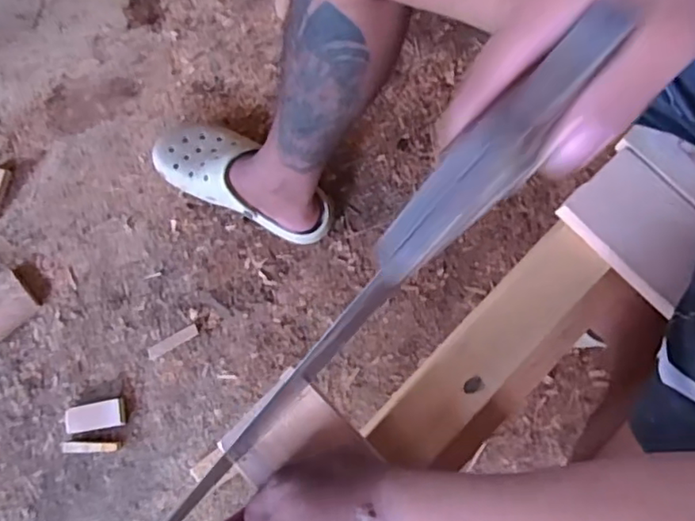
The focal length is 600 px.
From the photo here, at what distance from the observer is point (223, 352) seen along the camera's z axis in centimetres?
86.9

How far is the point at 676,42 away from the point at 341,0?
34.4 cm

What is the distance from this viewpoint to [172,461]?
843 mm

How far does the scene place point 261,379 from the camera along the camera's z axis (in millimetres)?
856

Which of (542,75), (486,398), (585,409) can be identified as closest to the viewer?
(542,75)

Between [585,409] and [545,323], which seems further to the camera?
[585,409]

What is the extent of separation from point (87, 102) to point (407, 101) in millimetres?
508

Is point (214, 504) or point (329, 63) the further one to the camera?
point (214, 504)

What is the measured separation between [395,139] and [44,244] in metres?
0.552

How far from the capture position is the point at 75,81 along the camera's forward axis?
3.140ft

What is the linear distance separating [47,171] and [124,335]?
284 millimetres

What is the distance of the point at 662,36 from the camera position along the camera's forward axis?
227mm

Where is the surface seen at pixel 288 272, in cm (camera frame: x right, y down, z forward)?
(-8.6, 1.7, 87.9)

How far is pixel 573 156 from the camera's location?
264 millimetres

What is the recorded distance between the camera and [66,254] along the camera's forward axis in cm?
90.0

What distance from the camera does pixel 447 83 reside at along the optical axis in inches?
36.78

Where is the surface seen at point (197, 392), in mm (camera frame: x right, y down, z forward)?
(-211, 185, 853)

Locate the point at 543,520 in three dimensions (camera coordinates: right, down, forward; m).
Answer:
(0.091, 0.120, 0.280)

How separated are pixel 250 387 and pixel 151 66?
0.532 metres

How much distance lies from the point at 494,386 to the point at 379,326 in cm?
41.5

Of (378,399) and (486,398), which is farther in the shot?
(378,399)

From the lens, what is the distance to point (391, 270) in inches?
10.65

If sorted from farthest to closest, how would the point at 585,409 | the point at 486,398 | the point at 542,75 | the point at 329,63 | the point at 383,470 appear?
the point at 585,409 > the point at 329,63 > the point at 486,398 > the point at 383,470 > the point at 542,75
